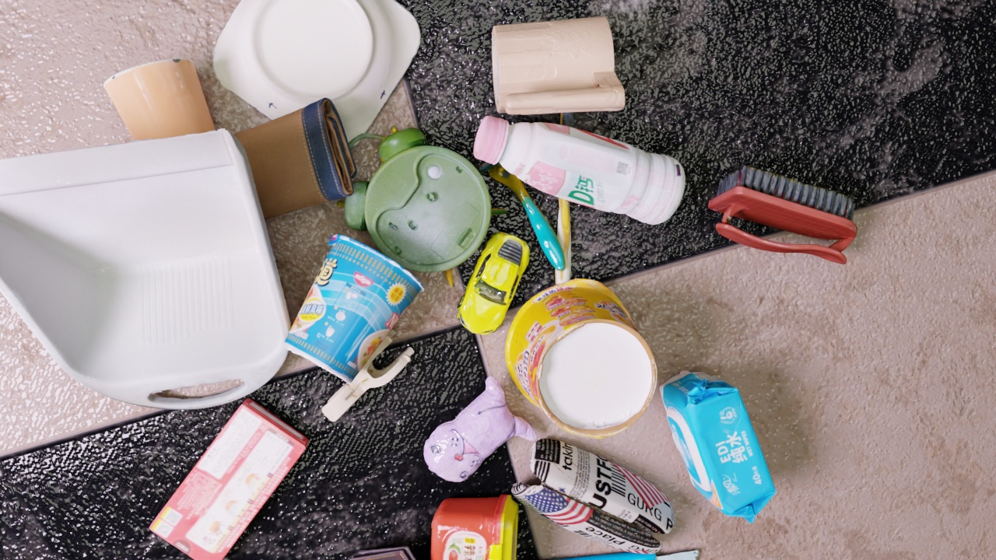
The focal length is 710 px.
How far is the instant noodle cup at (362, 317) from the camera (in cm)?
64.7
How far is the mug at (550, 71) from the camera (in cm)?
65.3
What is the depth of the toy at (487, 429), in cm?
70.8
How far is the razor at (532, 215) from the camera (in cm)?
70.2
